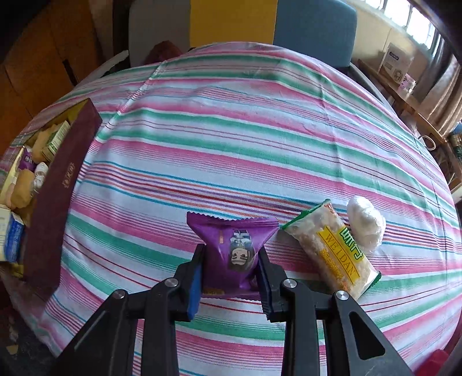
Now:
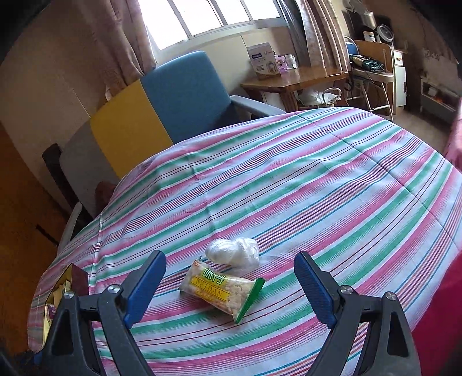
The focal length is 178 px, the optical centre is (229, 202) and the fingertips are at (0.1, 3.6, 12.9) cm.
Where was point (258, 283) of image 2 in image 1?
[377, 278]
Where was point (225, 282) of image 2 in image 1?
[361, 260]
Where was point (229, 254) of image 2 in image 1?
[376, 229]
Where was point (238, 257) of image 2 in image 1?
[376, 236]
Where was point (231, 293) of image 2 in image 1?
[360, 277]
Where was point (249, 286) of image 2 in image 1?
[373, 277]
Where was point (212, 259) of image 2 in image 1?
[358, 220]
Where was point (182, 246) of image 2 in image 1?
[295, 166]
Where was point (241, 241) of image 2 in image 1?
[384, 221]
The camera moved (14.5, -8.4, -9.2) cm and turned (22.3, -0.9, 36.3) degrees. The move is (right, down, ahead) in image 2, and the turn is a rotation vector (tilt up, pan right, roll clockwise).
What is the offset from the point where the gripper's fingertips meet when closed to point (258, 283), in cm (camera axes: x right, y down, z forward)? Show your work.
Match in image 1: (377, 278)
Lens distortion: too large to triangulate
Depth ≈ 19.0 cm
Right of the camera ≈ 3.4 cm
Down from the camera ≈ 9.5 cm
From the fingertips = (right, down, depth) − fingertips = (3.4, 9.5, 19.0) − (0.1, 3.6, 12.9) = (3.3, 5.9, 6.1) cm
Between the fingers? no
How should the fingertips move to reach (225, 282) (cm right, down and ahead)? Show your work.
Match in image 1: (361, 260)
Lens distortion: too large to triangulate
Depth ≈ 19.7 cm
Right of the camera ≈ -0.5 cm
Down from the camera ≈ 9.5 cm
From the fingertips = (right, down, depth) − fingertips = (-0.5, 9.5, 19.7) − (0.1, 3.6, 12.9) = (-0.6, 5.9, 6.8) cm
Between the fingers? no
